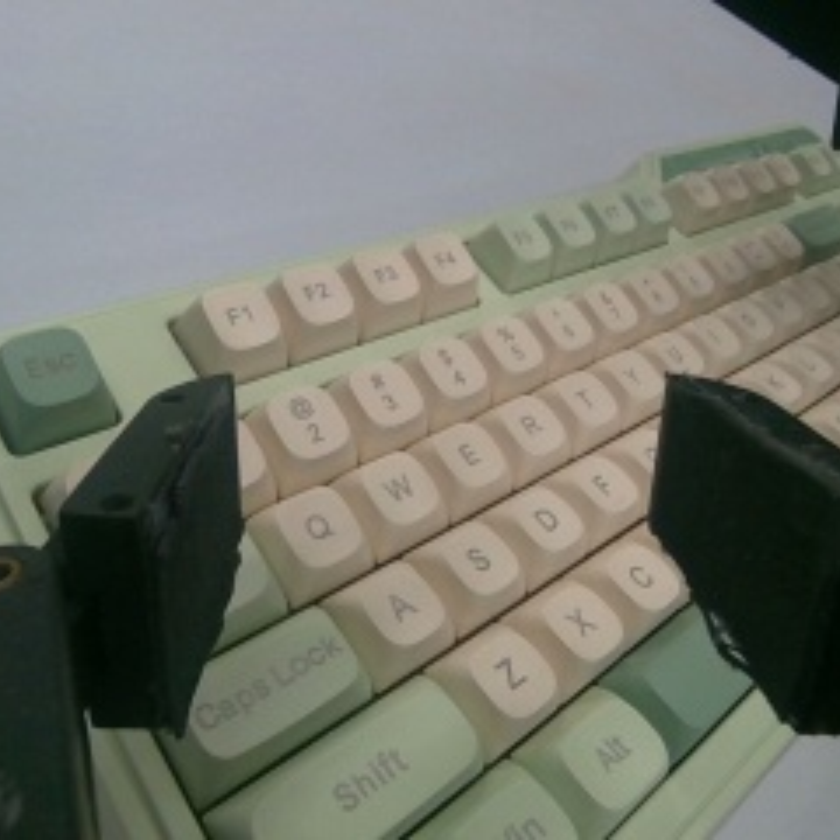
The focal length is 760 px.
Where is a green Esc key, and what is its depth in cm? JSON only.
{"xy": [43, 390], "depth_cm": 12.7}
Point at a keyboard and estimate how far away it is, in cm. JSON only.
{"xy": [467, 680], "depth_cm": 12.3}
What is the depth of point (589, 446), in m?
0.17
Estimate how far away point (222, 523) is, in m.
0.09
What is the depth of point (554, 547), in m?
0.14
